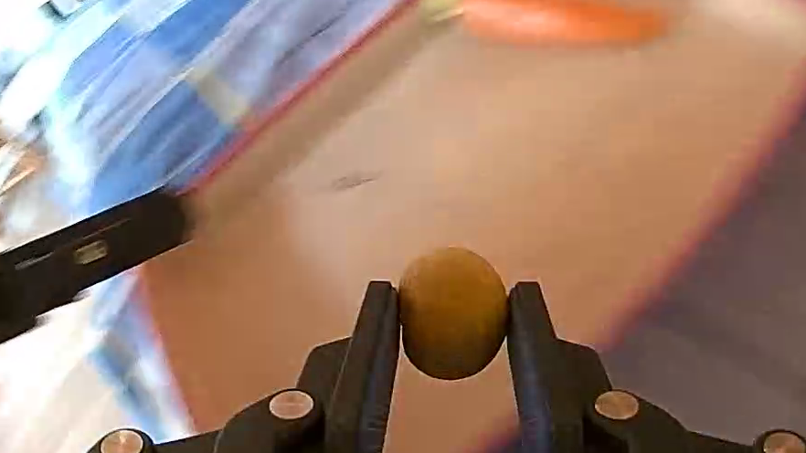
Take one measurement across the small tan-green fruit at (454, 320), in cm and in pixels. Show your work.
Actual size ~ 2.8 cm
Edge pixels: (450, 247), (458, 380)
Apparent size = sqrt((458 - 450)**2 + (380 - 247)**2) = 133 px
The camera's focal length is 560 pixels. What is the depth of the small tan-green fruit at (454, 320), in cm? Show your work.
Distance = focal length * actual size / apparent size = 560 * 2.8 / 133 = 11.8 cm
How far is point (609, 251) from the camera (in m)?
0.195
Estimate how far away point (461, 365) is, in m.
0.109
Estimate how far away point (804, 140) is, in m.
0.191
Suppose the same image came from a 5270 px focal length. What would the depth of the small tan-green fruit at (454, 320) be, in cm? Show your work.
Distance = focal length * actual size / apparent size = 5270 * 2.8 / 133 = 110.9 cm
